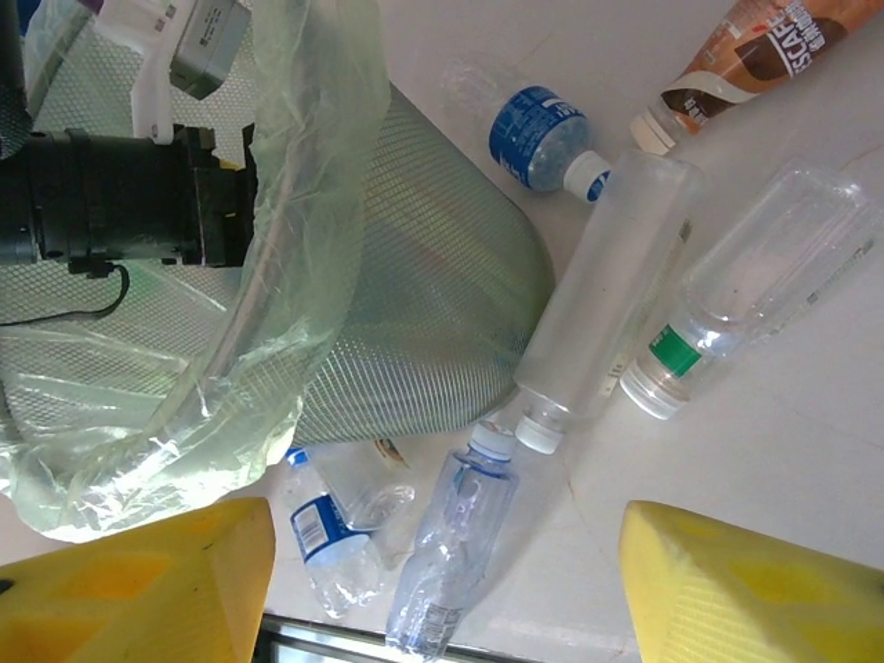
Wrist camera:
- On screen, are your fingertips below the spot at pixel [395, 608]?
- nope
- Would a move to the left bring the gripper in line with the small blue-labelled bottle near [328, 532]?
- yep
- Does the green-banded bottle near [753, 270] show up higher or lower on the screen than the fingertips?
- higher
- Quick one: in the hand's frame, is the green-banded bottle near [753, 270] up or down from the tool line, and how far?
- down: 30 mm
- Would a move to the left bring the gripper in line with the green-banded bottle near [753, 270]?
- nope
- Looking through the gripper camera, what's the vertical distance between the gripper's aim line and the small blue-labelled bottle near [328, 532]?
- down: 276 mm
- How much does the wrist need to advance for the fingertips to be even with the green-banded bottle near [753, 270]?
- approximately 211 mm
